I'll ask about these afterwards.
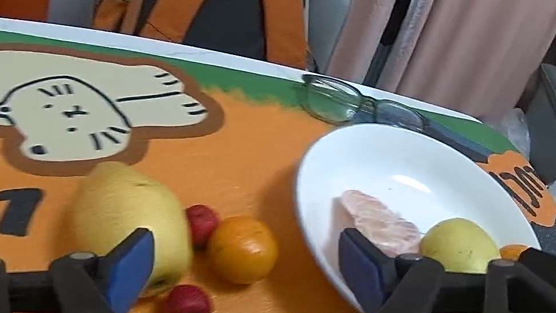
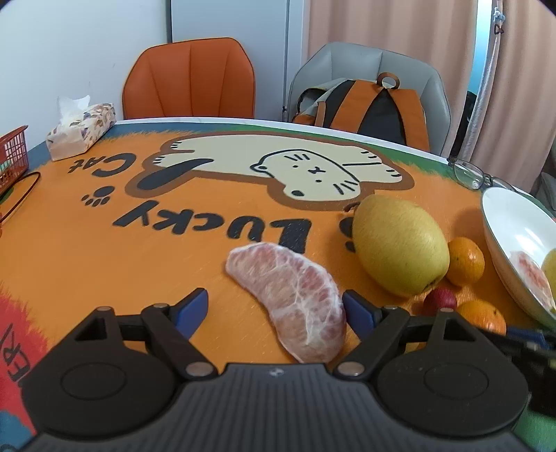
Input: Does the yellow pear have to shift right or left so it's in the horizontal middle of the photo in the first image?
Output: right
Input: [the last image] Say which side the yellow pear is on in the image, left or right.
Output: right
